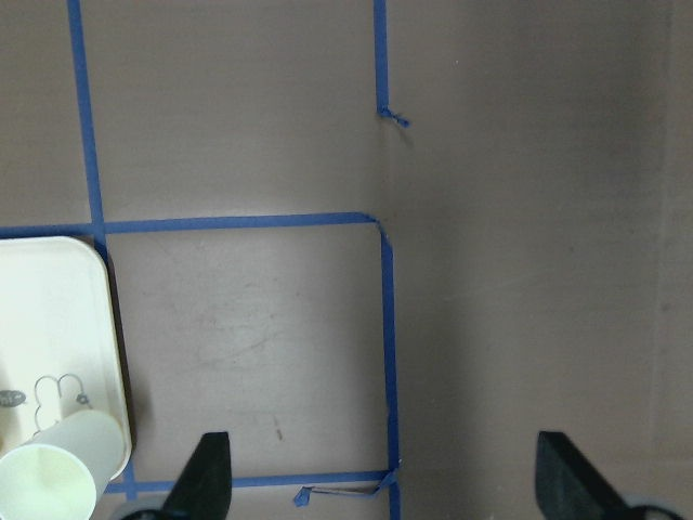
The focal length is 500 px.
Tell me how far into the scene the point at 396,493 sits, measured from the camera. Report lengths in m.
0.464m

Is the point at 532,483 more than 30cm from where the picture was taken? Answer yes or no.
yes

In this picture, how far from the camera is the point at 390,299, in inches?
17.1in

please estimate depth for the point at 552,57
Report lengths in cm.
40.8cm

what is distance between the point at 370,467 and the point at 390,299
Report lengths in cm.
15.8cm

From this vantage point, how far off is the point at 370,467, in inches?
18.1in

